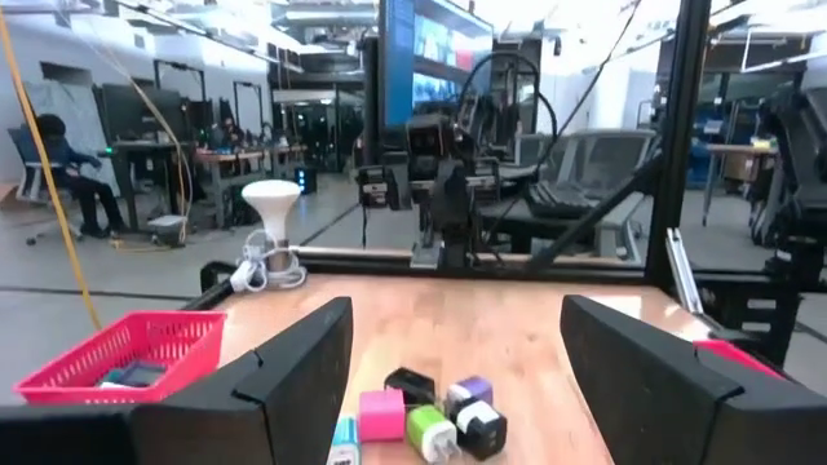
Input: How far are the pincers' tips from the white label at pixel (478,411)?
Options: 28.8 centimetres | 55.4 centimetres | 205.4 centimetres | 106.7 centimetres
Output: 28.8 centimetres
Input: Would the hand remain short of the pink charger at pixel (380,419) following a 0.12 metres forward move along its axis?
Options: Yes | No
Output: Yes
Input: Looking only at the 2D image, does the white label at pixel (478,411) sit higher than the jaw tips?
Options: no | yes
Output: no
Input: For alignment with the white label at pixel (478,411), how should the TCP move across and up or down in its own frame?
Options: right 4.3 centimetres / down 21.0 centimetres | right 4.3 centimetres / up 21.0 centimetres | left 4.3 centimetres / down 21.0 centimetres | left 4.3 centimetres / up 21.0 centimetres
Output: right 4.3 centimetres / down 21.0 centimetres
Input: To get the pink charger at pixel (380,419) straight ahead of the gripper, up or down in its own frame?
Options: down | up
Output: down
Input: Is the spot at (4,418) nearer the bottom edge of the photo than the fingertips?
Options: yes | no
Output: yes
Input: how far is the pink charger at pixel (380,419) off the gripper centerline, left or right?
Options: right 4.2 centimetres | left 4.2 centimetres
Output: left 4.2 centimetres
